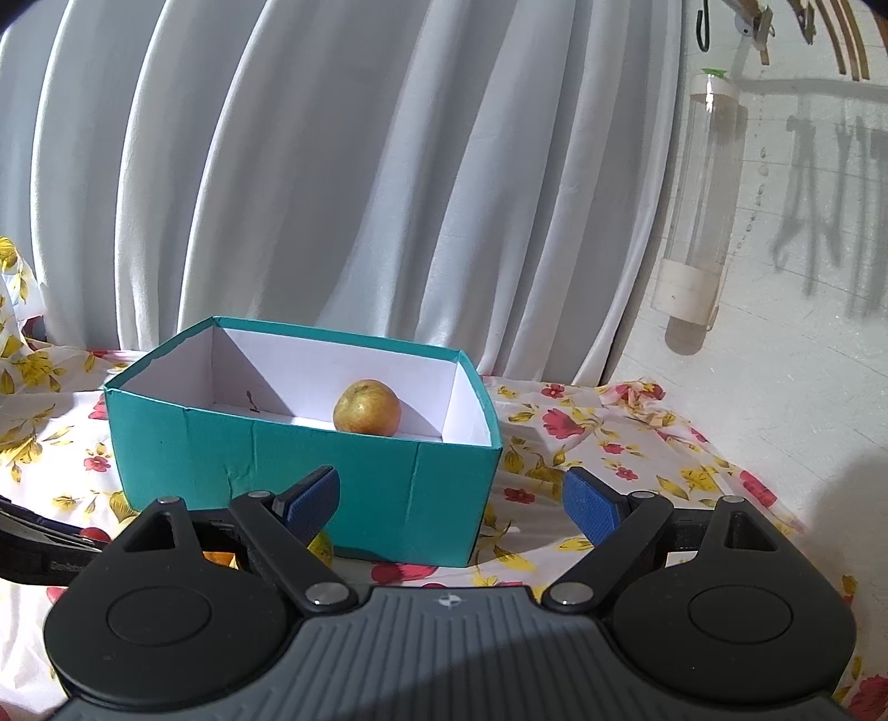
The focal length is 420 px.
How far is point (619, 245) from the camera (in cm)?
66.1
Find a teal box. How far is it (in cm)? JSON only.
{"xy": [192, 436], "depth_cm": 22.9}
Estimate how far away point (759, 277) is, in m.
0.462
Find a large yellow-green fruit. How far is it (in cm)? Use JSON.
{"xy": [368, 406], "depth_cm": 39.5}
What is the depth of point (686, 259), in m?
0.539
